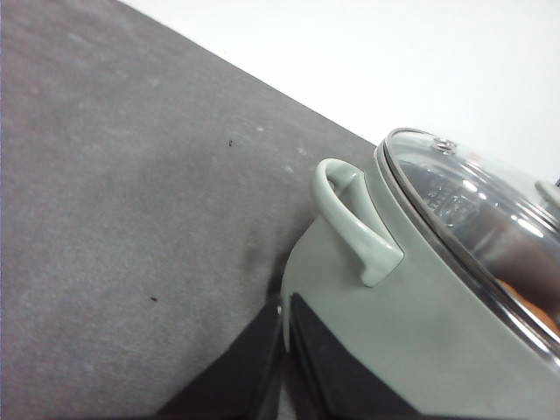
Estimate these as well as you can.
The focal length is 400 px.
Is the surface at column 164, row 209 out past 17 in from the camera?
No.
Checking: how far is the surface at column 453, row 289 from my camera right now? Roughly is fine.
About 17 cm from the camera.
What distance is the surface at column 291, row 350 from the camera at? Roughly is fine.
Approximately 10 cm.
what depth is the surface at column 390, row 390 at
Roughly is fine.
I'd estimate 8 cm.
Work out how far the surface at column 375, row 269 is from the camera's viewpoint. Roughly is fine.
Roughly 19 cm.
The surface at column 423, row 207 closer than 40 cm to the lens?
Yes.
